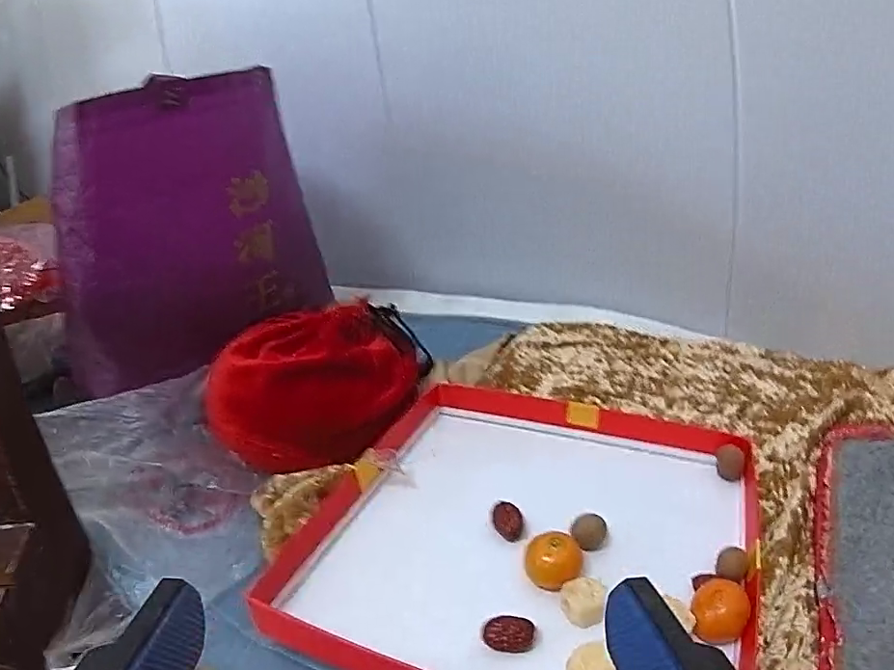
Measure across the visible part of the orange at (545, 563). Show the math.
Actual size ≈ 3.3 cm
Opposite edges: (528, 576), (576, 541)
Size in the image = √((576 - 528)² + (576 - 541)²) = 59 px
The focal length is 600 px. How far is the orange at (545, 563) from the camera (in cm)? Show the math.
Depth = focal length · actual size / size in the image = 600 · 3.3 / 59 = 33.6 cm
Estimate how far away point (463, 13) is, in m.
0.52
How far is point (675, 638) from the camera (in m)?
0.09
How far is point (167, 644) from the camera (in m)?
0.09
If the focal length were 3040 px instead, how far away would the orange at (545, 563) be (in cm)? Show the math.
Depth = focal length · actual size / size in the image = 3040 · 3.3 / 59 = 170.0 cm
